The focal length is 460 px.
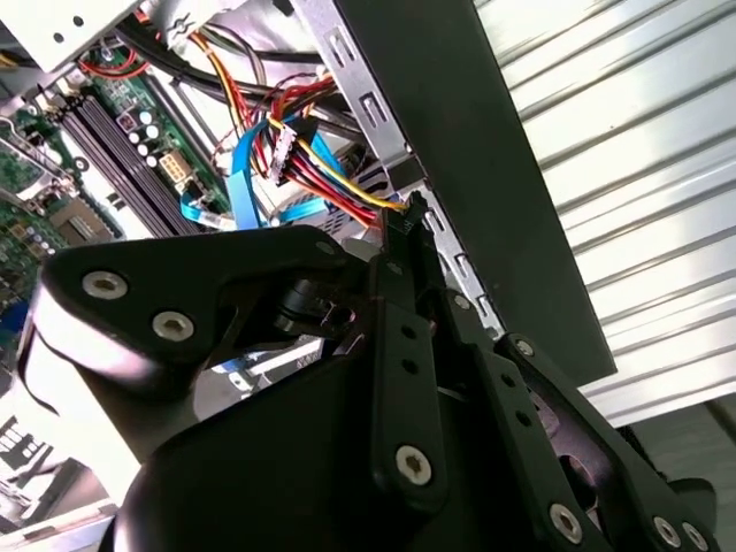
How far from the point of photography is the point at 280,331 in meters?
0.115

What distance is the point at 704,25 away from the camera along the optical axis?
283 mm

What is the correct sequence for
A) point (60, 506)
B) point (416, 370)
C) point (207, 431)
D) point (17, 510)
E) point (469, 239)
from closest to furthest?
point (207, 431) → point (416, 370) → point (469, 239) → point (60, 506) → point (17, 510)

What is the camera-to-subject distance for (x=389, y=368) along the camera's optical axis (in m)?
0.080

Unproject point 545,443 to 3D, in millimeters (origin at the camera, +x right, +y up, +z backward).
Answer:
(32, -31, -81)

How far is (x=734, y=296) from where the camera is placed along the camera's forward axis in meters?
0.381

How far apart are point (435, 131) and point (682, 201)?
11.30 inches

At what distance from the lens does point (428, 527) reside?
64 millimetres

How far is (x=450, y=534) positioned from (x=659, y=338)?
0.425m

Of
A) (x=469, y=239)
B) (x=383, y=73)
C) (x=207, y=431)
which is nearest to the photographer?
(x=207, y=431)

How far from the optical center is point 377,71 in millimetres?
146

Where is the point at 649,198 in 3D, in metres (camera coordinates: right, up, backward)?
(0.215, 0.057, -0.343)

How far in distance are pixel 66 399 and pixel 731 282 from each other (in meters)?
0.464

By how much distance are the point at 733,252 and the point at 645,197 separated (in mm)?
94

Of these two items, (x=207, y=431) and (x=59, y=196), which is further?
(x=59, y=196)

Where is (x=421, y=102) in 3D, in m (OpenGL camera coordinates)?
(0.018, 0.057, -0.150)

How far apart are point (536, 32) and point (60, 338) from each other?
1.039 ft

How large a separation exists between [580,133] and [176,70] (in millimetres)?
268

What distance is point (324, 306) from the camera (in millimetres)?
115

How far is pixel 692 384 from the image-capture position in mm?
429

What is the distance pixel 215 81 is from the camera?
265 mm

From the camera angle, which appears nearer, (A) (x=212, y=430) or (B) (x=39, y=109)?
(A) (x=212, y=430)

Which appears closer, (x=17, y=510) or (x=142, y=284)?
(x=142, y=284)
